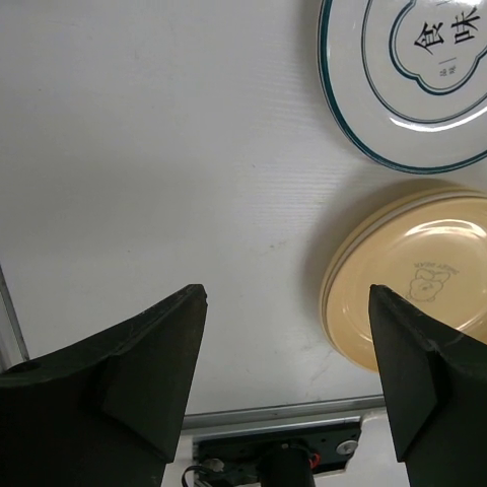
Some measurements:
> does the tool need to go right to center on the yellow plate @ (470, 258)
yes
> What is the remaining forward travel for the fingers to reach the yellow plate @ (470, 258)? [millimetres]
Around 140 mm forward.
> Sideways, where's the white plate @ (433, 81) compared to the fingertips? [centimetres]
Should be 9.9 cm to the right.
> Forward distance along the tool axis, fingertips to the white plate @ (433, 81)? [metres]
The white plate @ (433, 81) is 0.180 m ahead.
